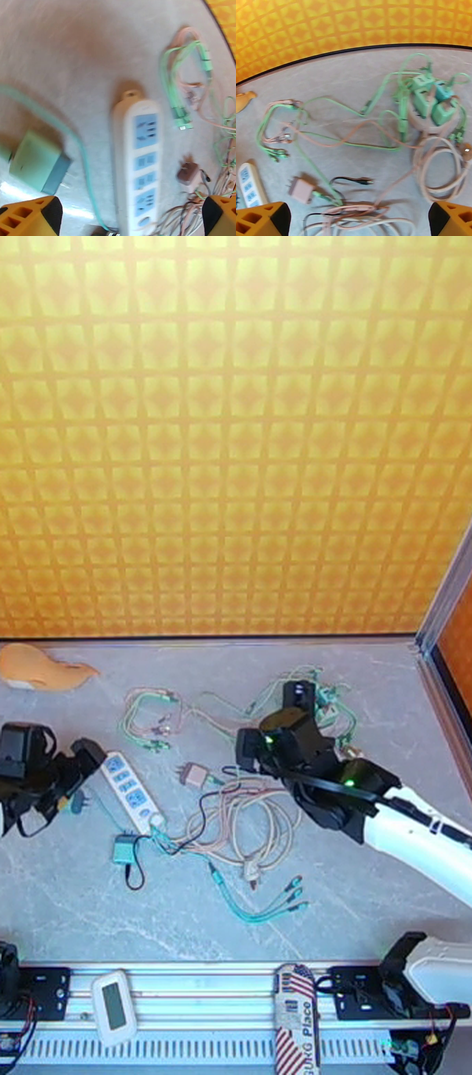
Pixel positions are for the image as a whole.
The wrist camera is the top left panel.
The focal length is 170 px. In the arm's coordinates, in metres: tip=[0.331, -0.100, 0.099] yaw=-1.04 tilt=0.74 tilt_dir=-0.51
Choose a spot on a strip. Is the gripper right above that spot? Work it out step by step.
Strip: pixel (140, 162)
Spot straight below the gripper: (78, 162)
Error right in the picture: about 0.056 m
Error up in the picture: about -0.003 m
Picture right, in the arm's axes = (cos(yaw), sin(yaw)) = (cos(-1.04), sin(-1.04)) = (0.506, -0.862)
Picture up, in the arm's axes = (-sin(yaw), cos(yaw)) = (0.862, 0.506)
Move = error right * picture right + error up * picture up = 0.056 * (0.506, -0.862) + (-0.003) * (0.862, 0.506) = (0.026, -0.050) m
Goal = tip + move = (0.331, -0.100) + (0.026, -0.050) = (0.357, -0.150) m
Distance to move = sqrt(0.026^2 + (-0.050)^2) = 0.056 m
Lined up (within 0.02 m)? 0.056 >= 0.02, so no
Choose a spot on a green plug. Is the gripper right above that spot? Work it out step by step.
Green plug: pixel (38, 164)
Spot straight below the gripper: (78, 162)
Error right in the picture: about -0.044 m
Error up in the picture: about 0.013 m
Picture right, in the arm's axes = (cos(yaw), sin(yaw)) = (cos(-1.04), sin(-1.04)) = (0.506, -0.862)
Picture up, in the arm's axes = (-sin(yaw), cos(yaw)) = (0.862, 0.506)
Move = error right * picture right + error up * picture up = -0.044 * (0.506, -0.862) + 0.013 * (0.862, 0.506) = (-0.011, 0.045) m
Goal = tip + move = (0.331, -0.100) + (-0.011, 0.045) = (0.320, -0.055) m
Distance to move = sqrt((-0.011)^2 + 0.045^2) = 0.046 m
Lined up (within 0.02 m)? 0.046 >= 0.02, so no
